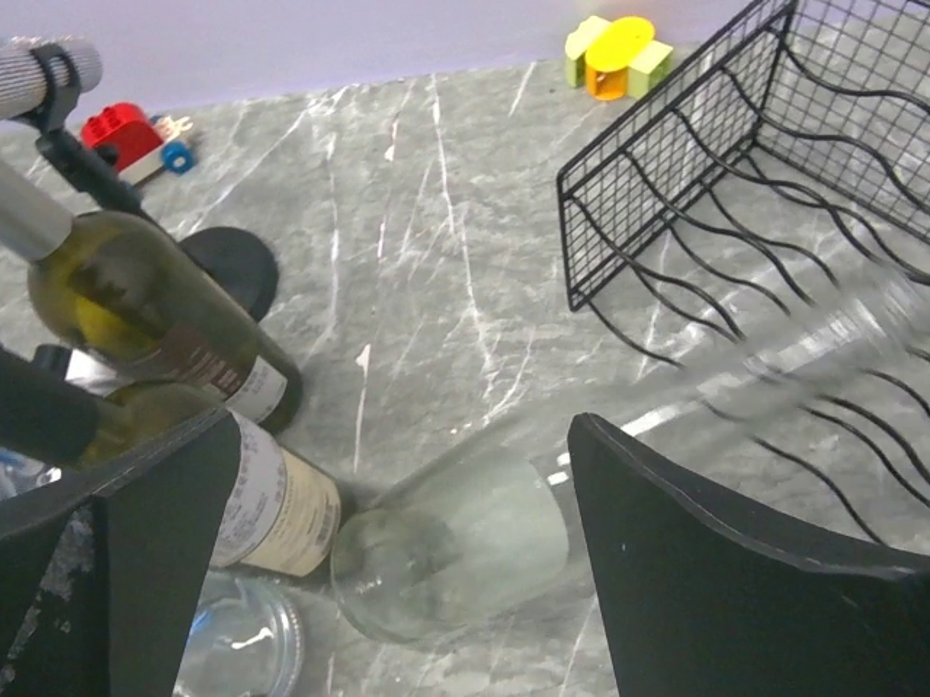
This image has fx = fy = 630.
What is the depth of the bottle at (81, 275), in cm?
30.3
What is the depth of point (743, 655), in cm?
6.7
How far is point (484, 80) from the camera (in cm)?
56.8
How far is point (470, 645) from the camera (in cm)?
37.8
